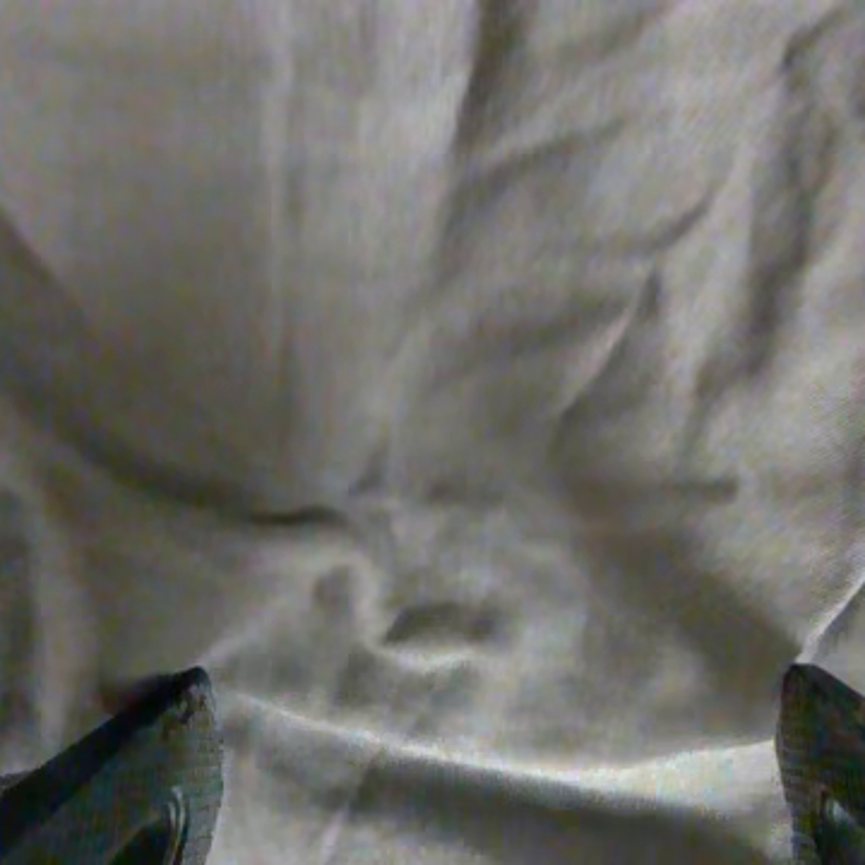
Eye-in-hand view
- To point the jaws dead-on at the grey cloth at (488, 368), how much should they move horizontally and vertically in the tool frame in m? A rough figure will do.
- The horizontal and vertical correction to target the grey cloth is 0.00 m to the left and 0.03 m up.
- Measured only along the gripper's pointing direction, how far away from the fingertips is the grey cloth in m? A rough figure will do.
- Only counting the approach direction, the grey cloth is forward of the fingertip plane by 0.03 m.
